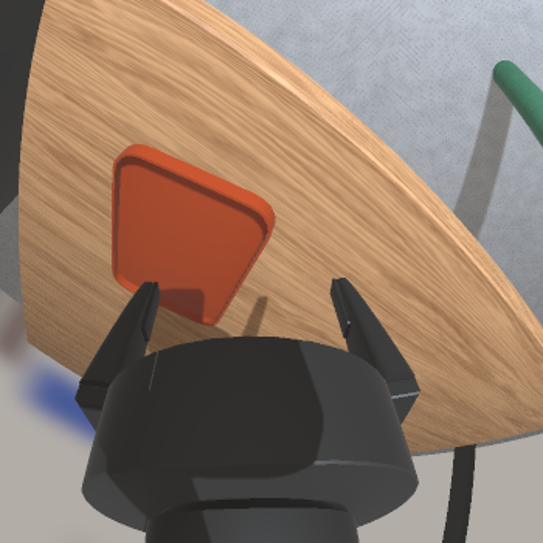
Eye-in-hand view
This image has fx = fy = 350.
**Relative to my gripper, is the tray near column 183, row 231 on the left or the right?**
left

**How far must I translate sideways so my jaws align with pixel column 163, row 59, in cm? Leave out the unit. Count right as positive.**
-4.2

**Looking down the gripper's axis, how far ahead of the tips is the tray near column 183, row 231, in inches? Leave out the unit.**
4.6

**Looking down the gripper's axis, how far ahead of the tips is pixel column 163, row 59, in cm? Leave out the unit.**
8.2

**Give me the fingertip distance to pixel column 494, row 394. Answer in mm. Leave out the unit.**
393

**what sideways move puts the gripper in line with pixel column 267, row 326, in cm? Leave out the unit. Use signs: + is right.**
2.2

